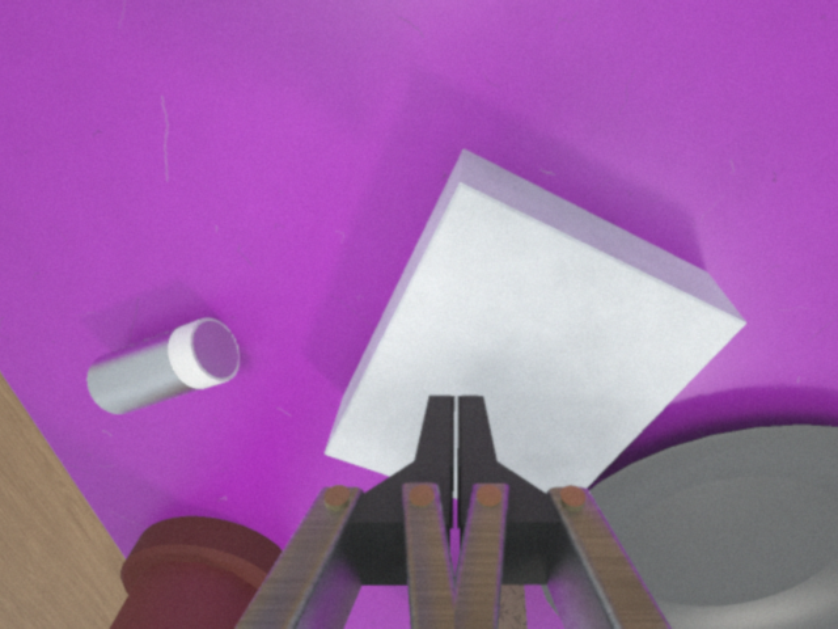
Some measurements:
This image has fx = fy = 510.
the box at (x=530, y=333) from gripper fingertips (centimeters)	5.3
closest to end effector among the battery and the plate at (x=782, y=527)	battery
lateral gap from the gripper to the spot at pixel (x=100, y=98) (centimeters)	11.3 to the left
